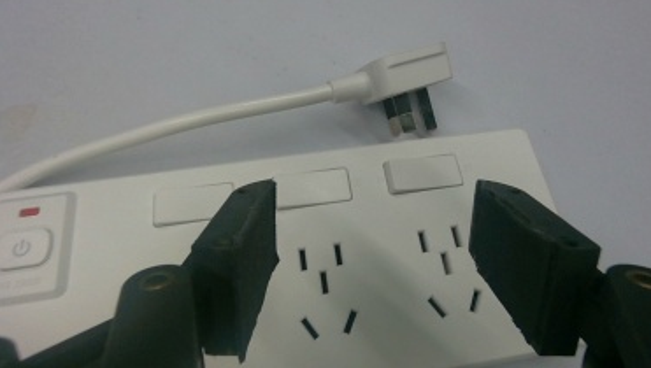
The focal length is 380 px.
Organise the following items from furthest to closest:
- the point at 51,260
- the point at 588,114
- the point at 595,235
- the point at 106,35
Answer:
the point at 106,35
the point at 588,114
the point at 595,235
the point at 51,260

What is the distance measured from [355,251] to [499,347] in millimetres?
58

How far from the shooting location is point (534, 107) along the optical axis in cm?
18.8

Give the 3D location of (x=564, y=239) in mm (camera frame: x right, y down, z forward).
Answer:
(44, 10, 68)

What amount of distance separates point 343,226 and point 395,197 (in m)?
0.02

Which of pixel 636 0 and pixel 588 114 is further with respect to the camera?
pixel 636 0

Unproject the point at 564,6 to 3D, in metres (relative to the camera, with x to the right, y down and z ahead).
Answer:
(0.138, -0.103, 0.215)

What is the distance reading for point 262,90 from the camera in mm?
194

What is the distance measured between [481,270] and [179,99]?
0.16m

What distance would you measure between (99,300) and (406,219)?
11.0 centimetres

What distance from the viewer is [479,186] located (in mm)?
91

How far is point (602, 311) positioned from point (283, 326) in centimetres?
9.3

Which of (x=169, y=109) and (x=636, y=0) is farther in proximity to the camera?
(x=636, y=0)

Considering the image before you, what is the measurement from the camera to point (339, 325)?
0.13 meters

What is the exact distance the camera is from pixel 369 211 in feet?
0.47

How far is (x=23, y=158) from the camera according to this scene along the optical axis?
7.07 inches

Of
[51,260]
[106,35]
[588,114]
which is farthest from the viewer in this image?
[106,35]

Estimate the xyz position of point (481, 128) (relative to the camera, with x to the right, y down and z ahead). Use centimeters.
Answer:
(7.7, -2.7, 18.4)

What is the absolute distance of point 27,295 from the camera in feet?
0.43

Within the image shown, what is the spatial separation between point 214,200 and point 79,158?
0.220ft

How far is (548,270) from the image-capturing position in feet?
0.22

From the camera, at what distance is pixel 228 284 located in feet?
0.22

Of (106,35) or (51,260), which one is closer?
(51,260)
